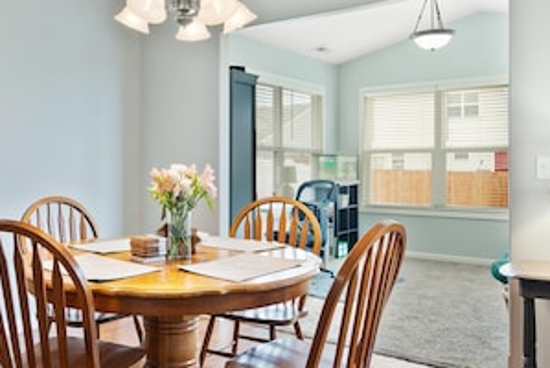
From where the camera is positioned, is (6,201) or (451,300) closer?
(6,201)

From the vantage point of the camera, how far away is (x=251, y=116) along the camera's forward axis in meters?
4.76

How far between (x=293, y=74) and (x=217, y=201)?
328cm

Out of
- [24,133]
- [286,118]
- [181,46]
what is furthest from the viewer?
[286,118]

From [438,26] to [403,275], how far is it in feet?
9.31

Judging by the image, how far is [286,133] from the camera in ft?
23.2

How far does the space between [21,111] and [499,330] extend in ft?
12.1

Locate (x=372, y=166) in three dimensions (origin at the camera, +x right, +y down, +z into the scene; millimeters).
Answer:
(1274, -248, 7847)

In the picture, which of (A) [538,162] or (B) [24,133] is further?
(B) [24,133]

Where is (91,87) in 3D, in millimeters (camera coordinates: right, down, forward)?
(-1449, -759, 4120)

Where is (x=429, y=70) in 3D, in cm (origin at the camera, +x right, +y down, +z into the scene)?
(191, -145, 740)

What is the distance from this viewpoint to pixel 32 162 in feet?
12.1

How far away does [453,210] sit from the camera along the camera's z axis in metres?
7.19

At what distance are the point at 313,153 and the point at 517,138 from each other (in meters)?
4.57

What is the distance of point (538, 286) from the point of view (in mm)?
2700

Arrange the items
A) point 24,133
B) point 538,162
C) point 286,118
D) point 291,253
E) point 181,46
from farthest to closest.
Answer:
point 286,118
point 181,46
point 24,133
point 538,162
point 291,253

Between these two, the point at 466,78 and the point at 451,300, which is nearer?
the point at 451,300

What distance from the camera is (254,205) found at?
3094mm

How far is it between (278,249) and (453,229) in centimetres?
511

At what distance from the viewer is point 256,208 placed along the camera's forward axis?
316 centimetres

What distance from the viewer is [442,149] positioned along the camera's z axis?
7335 mm

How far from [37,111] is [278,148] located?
142 inches

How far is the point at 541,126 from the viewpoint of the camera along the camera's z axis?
307 cm
